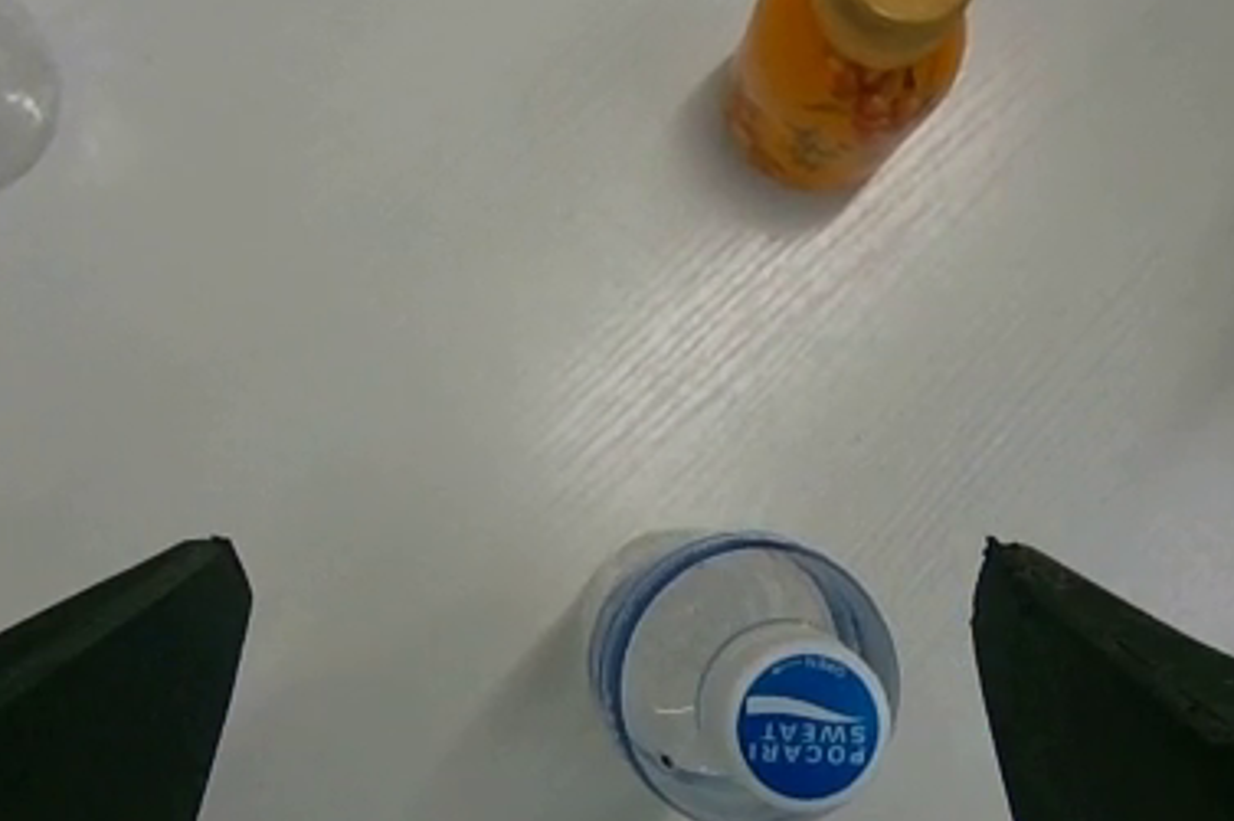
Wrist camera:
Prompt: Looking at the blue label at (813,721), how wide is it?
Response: 2.4 cm

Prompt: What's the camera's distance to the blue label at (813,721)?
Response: 21.7 cm

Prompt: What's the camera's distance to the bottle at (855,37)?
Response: 33.9 cm

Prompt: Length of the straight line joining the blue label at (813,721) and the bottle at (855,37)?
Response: 19.6 cm

